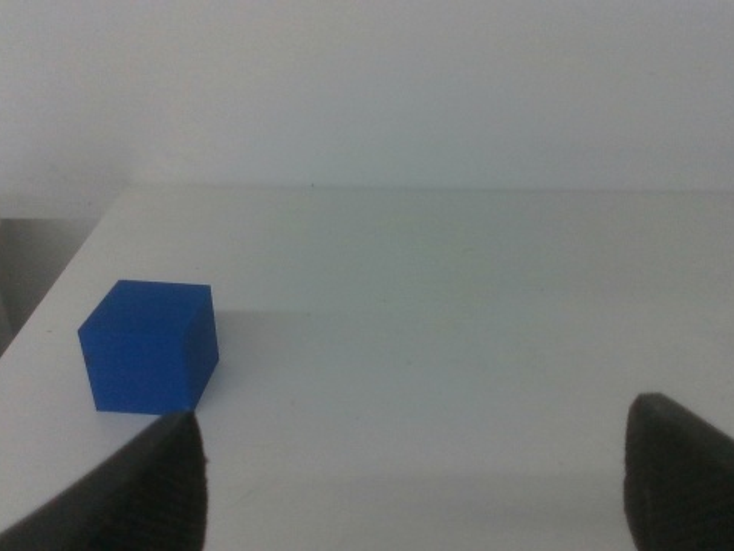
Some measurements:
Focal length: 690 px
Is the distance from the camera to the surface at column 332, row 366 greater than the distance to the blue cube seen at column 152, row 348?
yes

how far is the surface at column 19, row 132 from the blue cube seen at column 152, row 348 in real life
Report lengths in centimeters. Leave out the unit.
37.7

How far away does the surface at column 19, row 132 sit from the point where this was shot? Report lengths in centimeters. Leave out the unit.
62.8

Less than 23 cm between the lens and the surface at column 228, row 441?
no

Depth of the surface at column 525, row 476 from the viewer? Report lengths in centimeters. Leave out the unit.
32.5

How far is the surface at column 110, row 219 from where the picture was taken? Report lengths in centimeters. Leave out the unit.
58.8

